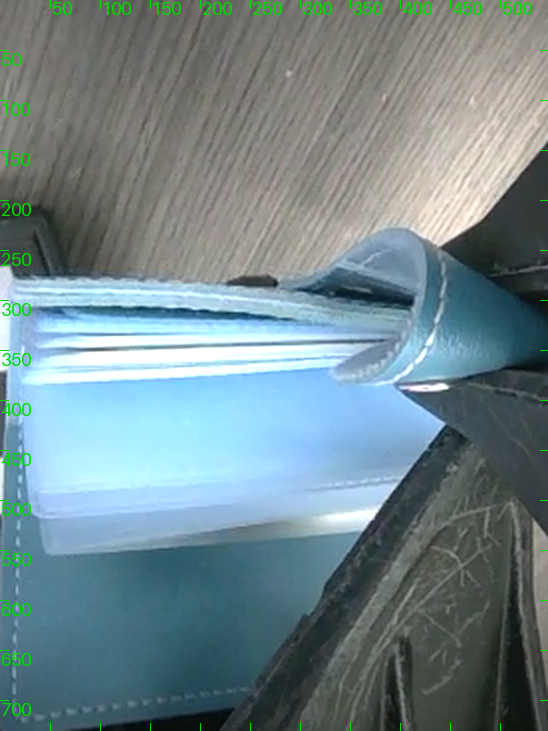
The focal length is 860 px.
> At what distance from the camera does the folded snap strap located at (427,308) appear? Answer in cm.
9.5 cm
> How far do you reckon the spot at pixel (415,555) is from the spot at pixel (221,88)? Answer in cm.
14.5 cm
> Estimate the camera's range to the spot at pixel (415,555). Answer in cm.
11.9 cm
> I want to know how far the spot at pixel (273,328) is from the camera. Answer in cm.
11.5 cm
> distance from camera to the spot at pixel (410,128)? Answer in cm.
22.6 cm
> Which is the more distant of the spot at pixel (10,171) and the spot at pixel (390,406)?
the spot at pixel (10,171)
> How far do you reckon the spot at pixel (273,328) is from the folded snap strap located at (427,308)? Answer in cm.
2.7 cm
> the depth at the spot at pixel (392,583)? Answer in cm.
11.8 cm
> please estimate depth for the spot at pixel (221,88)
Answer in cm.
22.0 cm
